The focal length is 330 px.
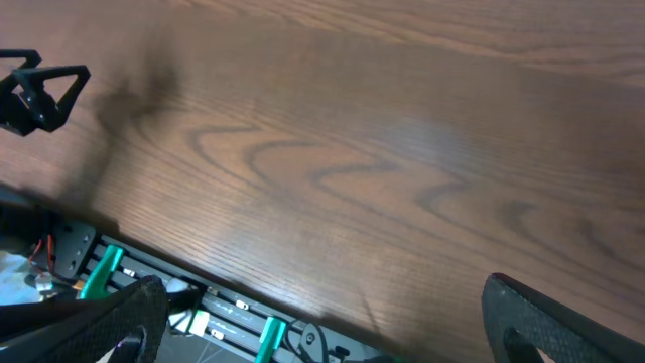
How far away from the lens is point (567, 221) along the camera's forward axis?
35.8 cm

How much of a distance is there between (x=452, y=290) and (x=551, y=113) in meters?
0.247

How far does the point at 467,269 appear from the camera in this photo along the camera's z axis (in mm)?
362

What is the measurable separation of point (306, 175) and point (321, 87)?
0.429 ft

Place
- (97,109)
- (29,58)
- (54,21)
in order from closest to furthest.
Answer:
(29,58) → (97,109) → (54,21)

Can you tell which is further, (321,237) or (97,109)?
(97,109)

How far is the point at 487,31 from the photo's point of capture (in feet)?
1.441

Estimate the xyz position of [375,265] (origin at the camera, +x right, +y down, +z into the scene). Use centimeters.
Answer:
(6.5, 9.9, 38.0)

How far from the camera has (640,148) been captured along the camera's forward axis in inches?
14.43

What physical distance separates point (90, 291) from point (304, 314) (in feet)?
0.861

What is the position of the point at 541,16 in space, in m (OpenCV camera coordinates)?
(0.297, -0.218, 0.432)

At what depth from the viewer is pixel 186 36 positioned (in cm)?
52.9

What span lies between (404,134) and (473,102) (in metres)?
0.096

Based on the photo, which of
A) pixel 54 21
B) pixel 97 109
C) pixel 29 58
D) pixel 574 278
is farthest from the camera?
pixel 54 21

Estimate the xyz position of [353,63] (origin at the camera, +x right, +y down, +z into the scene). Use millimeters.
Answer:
(48, -165, 461)

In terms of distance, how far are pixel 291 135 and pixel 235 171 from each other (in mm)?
91

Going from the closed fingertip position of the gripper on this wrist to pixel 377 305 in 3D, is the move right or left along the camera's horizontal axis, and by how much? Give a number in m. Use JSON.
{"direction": "right", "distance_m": 0.065}

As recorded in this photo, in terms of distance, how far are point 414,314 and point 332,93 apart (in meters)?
0.297

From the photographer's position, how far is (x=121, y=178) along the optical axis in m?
0.474

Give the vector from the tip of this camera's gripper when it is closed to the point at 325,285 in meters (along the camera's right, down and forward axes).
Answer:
(0.007, 0.089, 0.288)

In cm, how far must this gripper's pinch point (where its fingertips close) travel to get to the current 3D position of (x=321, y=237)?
30.7

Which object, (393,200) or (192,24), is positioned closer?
(393,200)

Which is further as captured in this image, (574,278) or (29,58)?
(29,58)

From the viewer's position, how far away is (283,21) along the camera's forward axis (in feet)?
1.650

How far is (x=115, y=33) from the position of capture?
1.836 ft

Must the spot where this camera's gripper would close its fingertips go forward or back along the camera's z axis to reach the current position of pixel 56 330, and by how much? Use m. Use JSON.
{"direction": "back", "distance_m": 0.032}

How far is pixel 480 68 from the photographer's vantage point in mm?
426
